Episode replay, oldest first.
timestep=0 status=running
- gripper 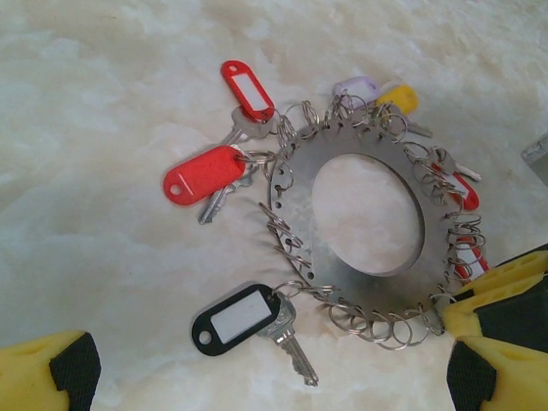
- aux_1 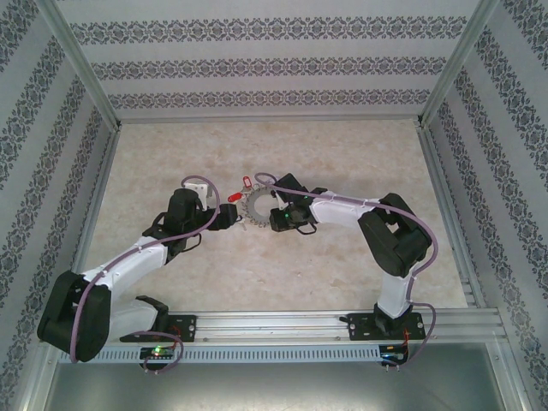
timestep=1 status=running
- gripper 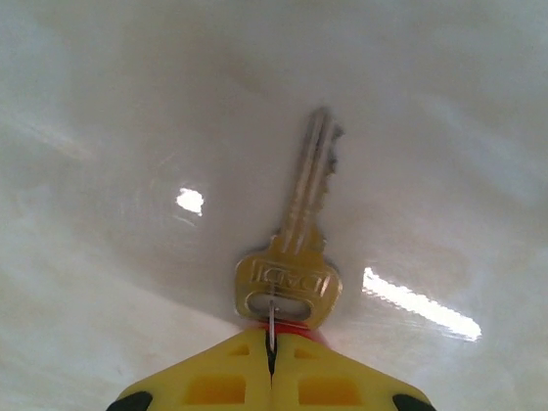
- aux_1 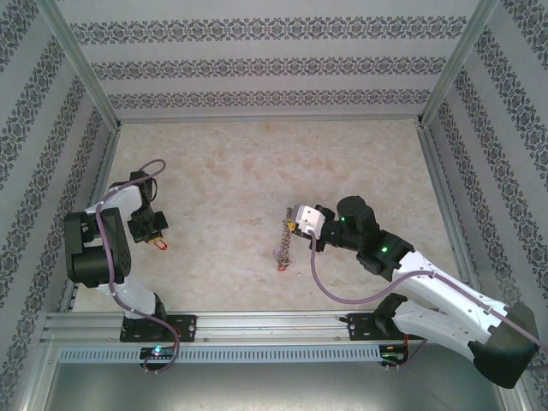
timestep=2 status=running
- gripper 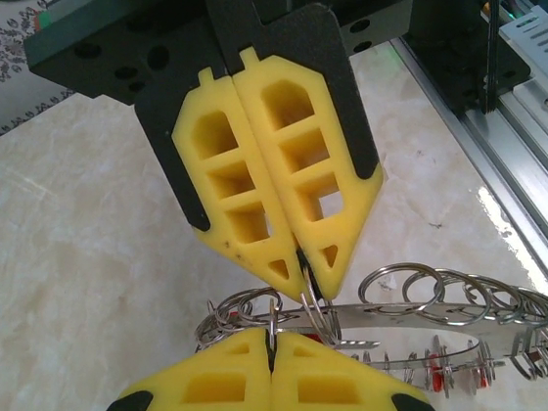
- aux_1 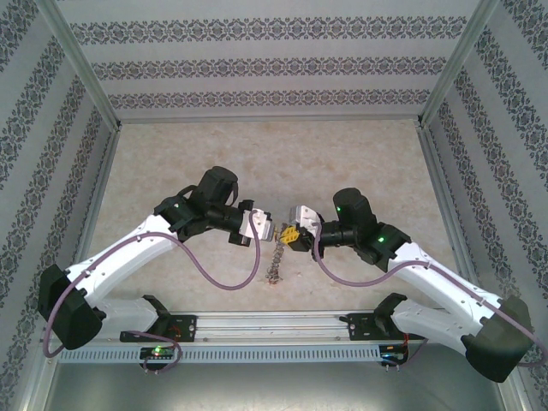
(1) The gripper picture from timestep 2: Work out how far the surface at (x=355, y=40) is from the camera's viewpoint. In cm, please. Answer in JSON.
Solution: {"answer_cm": 13.2}
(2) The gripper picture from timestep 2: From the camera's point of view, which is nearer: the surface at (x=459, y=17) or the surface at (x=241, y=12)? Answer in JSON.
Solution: {"answer": "surface at (x=241, y=12)"}
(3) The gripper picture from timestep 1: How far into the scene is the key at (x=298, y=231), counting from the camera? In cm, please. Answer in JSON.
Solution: {"answer_cm": 8.6}
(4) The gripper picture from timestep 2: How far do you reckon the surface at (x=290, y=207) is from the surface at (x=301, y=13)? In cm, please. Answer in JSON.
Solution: {"answer_cm": 4.3}
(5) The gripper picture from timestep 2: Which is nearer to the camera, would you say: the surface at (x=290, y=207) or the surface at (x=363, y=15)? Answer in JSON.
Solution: {"answer": "surface at (x=290, y=207)"}
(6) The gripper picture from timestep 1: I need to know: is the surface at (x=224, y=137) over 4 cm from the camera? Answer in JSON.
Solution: {"answer": true}
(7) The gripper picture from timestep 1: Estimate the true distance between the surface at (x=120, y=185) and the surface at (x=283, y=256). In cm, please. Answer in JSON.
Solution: {"answer_cm": 4.0}
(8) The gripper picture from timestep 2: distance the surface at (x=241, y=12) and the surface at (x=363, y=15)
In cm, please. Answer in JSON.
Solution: {"answer_cm": 5.3}
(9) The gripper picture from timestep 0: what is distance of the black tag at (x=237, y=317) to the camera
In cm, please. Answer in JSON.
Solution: {"answer_cm": 19.3}
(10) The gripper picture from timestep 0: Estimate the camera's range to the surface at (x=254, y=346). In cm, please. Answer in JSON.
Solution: {"answer_cm": 19.2}
